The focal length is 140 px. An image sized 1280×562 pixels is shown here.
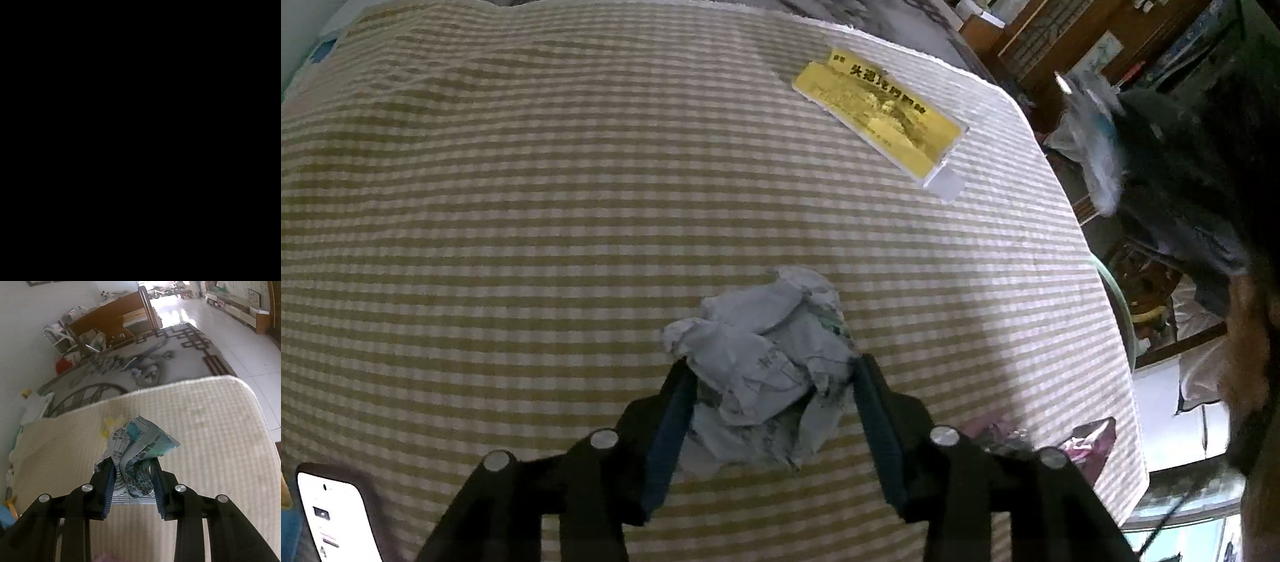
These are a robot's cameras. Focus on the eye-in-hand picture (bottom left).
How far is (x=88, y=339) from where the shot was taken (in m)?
0.580

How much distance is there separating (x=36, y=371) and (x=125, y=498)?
97.4 centimetres

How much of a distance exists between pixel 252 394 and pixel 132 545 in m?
0.364

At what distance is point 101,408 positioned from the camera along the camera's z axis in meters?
0.359

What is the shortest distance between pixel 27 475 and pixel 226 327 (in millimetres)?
2751

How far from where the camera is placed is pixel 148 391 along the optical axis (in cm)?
32.9

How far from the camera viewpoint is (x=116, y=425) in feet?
0.872

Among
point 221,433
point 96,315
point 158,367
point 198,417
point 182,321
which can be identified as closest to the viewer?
point 221,433

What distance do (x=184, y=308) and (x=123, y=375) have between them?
11.470 ft

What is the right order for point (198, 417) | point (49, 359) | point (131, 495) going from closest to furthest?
point (131, 495), point (198, 417), point (49, 359)

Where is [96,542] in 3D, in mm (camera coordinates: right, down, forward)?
(-78, 221, 183)

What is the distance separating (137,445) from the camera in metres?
0.109

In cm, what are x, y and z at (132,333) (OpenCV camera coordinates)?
(-3.3, -40.5, 56.9)

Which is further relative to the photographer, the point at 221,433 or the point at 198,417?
the point at 198,417

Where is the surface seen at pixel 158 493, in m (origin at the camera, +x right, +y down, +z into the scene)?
(0.012, 0.044, 0.080)

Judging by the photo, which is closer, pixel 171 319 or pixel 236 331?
pixel 236 331

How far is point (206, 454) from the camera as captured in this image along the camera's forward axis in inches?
8.23

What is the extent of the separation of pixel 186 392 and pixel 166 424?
8.5 cm

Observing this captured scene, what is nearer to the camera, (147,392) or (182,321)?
(147,392)

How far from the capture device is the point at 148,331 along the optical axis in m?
0.544

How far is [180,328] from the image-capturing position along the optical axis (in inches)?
17.80

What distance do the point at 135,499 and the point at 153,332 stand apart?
0.587 metres

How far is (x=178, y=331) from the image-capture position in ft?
1.462
